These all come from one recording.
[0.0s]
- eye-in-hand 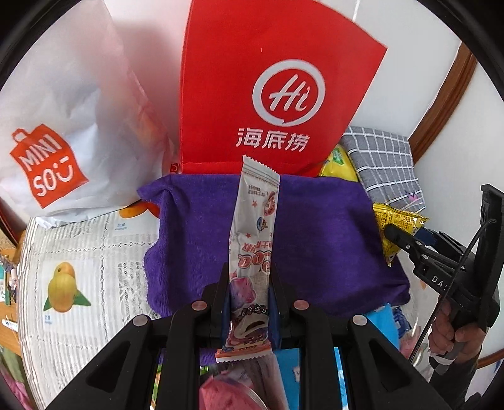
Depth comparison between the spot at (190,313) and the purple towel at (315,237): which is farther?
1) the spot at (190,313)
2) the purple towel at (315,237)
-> 2
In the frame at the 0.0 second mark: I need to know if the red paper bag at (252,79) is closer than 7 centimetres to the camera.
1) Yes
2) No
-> 2
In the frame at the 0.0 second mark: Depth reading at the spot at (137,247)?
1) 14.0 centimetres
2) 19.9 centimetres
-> 2
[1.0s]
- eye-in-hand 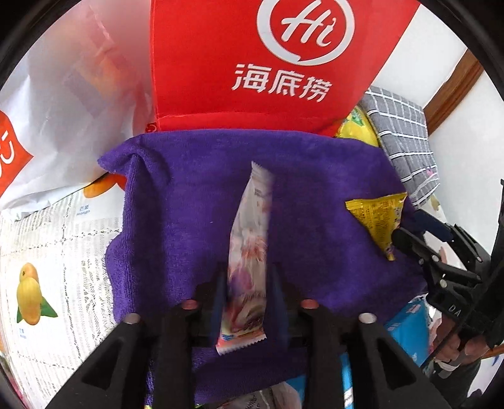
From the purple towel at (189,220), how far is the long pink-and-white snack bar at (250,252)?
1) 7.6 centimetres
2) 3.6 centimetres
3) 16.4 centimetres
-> 1
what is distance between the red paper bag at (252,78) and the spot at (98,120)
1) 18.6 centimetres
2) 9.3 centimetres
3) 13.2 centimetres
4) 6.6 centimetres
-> 3
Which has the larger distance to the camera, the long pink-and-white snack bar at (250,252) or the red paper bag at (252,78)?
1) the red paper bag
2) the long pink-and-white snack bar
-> 1
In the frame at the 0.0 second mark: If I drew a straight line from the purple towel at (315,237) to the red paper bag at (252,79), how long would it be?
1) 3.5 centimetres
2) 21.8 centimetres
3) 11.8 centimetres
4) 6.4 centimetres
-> 2
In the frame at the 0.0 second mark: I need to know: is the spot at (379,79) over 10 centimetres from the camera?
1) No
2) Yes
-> 2
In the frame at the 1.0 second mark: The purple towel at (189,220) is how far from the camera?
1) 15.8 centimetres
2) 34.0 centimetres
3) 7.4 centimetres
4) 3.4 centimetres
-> 1
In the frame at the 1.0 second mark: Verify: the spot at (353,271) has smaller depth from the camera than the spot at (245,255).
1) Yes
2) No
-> 2
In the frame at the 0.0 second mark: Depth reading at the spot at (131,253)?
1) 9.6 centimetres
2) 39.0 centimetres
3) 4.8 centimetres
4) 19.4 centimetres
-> 4
